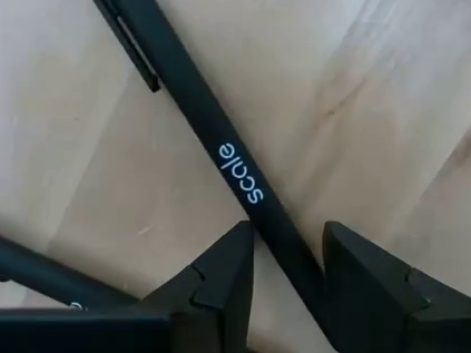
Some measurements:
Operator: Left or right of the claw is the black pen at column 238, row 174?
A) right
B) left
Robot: B
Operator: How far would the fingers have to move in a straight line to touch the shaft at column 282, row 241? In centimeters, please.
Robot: 1.0 centimeters
